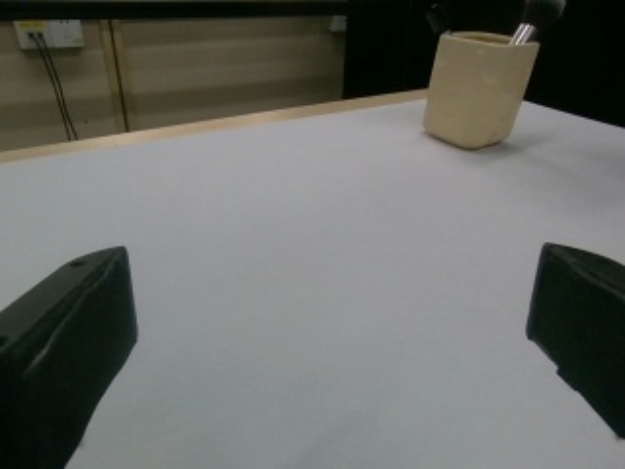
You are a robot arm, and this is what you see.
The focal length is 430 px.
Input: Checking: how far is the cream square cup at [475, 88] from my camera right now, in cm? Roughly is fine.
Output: 44 cm.
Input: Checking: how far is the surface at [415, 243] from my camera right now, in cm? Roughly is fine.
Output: 31 cm.
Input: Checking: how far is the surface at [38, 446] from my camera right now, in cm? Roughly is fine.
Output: 6 cm.
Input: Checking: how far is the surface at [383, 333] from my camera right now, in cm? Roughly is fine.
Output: 23 cm.
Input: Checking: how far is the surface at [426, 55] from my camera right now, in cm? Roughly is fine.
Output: 142 cm.
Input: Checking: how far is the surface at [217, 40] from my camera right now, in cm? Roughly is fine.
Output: 152 cm.
